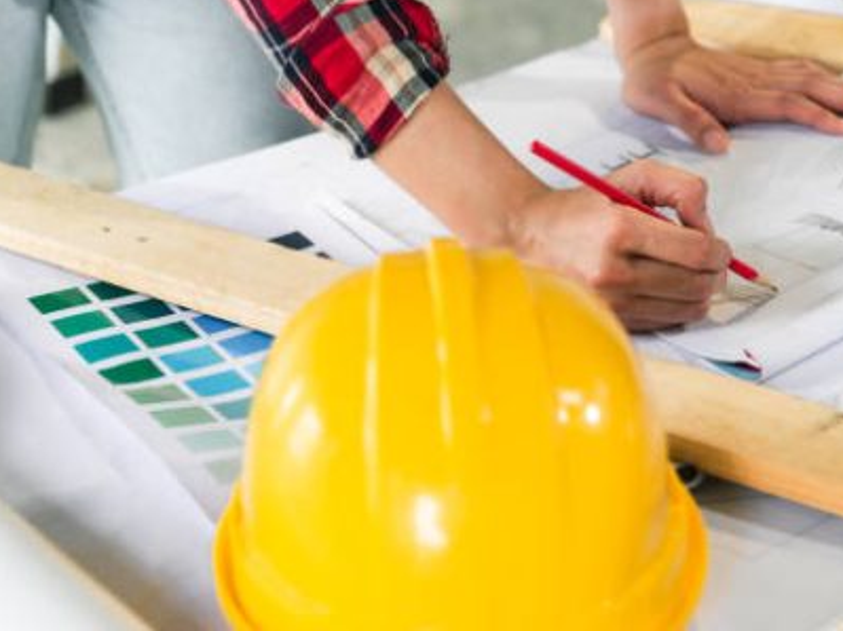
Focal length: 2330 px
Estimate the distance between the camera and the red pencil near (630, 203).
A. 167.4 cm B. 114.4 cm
B

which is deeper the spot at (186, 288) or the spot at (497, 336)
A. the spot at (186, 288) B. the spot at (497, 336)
A

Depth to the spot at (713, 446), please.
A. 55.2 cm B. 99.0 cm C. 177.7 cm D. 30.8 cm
B

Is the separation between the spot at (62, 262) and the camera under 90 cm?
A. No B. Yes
A

